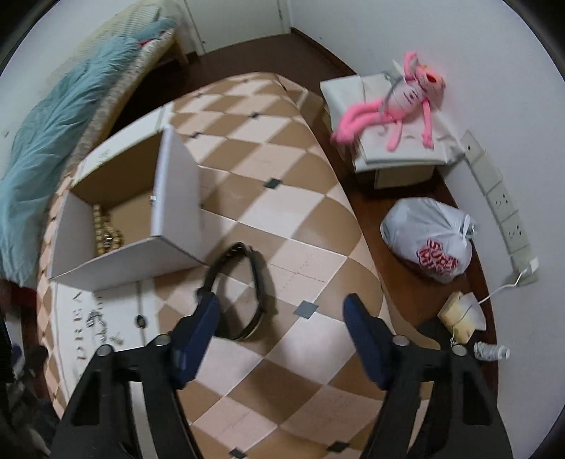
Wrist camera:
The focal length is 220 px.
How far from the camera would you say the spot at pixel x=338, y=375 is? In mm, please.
about 129 mm
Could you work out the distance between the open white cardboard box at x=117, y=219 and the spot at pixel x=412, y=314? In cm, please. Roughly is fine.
about 69 cm
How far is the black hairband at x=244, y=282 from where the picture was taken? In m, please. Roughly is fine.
about 0.17 m
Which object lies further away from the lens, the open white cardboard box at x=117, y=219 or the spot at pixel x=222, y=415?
the open white cardboard box at x=117, y=219
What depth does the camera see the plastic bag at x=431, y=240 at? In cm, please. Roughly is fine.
about 43 cm
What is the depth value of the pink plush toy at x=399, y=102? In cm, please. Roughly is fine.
about 47 cm
